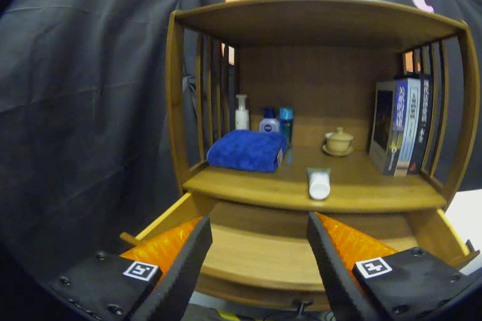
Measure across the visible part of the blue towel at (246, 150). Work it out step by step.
Physical span: about 18.7 cm
Edges: (211, 147), (281, 153)
Apparent span = sqrt((281 - 211)^2 + (153 - 147)^2) = 70 px
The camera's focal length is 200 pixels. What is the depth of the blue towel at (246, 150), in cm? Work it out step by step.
Distance from the camera = focal length * physical span / apparent span = 200 * 18.7 / 70 = 53.4 cm
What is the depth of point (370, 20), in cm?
31.6
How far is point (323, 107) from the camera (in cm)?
64.5
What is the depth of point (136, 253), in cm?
7.6
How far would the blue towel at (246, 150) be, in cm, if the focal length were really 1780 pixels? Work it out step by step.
Distance from the camera = focal length * physical span / apparent span = 1780 * 18.7 / 70 = 475.5 cm
